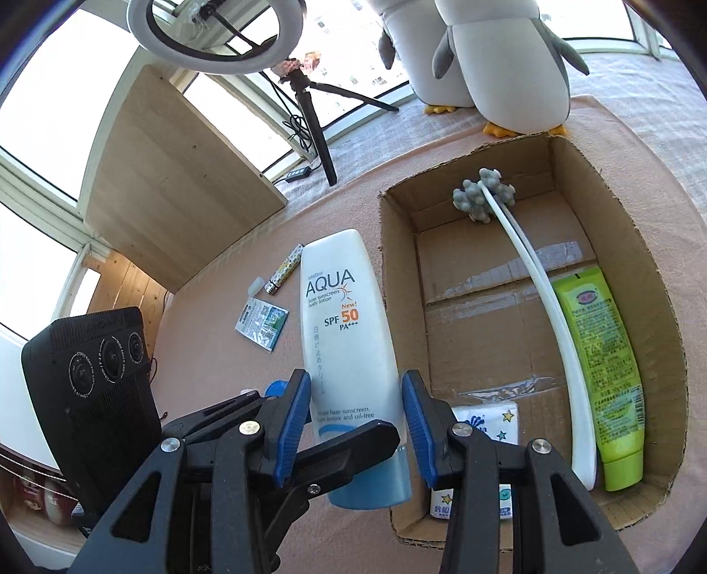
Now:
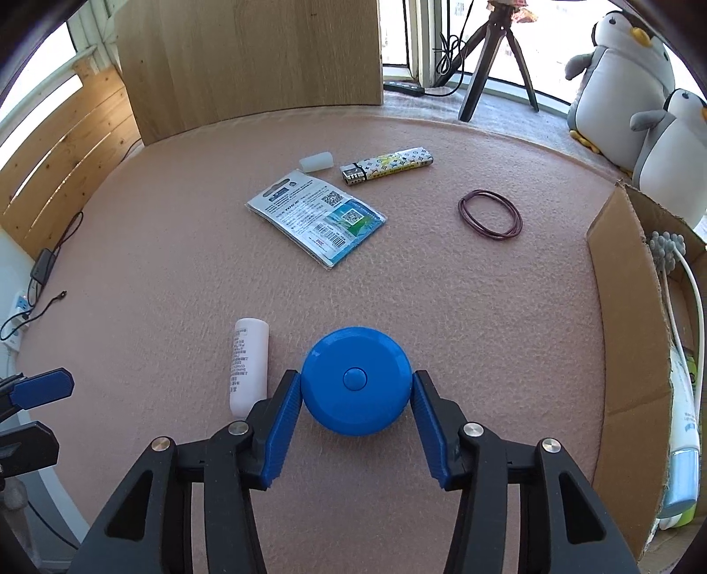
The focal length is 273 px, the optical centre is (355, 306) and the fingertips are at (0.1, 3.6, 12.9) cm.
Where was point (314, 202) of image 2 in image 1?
[258, 316]
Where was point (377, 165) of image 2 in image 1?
[279, 275]
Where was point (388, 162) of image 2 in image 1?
[283, 270]
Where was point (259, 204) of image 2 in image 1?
[239, 327]
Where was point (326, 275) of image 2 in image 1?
[271, 356]
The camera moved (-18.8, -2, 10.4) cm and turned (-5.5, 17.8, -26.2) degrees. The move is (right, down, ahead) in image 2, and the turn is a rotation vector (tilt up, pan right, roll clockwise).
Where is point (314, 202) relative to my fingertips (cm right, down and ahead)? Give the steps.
Match in image 1: (258, 316)
Lens distortion: small
With the camera's turn undone = (258, 316) rotated by (5.5, -17.8, 26.2) degrees = (162, 216)
Shift in x = 162 - 314 = -152 px
Pixels from centre = 162 - 355 = -193 px
Depth = (focal length * move right - pixels from centre * move ahead) / shift = (273 * (-18.8) - (-193) * 10.4) / (-152) = (-5132.4 - (-2007.2)) / (-152) = -3125.2 / (-152) = 20.6 cm
Right of the camera ~ -3.2 cm
Down from the camera ~ -8.3 cm
Offset = (right, down, depth) - fingertips = (-3.2, -8.3, 20.6) - (0.1, 3.6, 12.9) = (-3.3, -11.9, 7.7) cm
Between the fingers? no
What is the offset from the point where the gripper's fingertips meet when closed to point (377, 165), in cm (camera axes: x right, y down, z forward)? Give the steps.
Match in image 1: (279, 275)
Lens distortion: large, but it has little effect on this depth
With the camera's turn undone = (279, 275) rotated by (5.5, -17.8, 26.2) degrees = (209, 186)
Shift in x = 209 - 377 = -168 px
Pixels from centre = 209 - 355 = -146 px
Depth = (focal length * move right - pixels from centre * move ahead) / shift = (273 * (-18.8) - (-146) * 10.4) / (-168) = (-5132.4 - (-1518.4)) / (-168) = -3614 / (-168) = 21.5 cm
Right of the camera ~ 1.9 cm
Down from the camera ~ -12.3 cm
Offset = (right, down, depth) - fingertips = (1.9, -12.3, 21.5) - (0.1, 3.6, 12.9) = (1.8, -15.9, 8.6) cm
Between the fingers? no
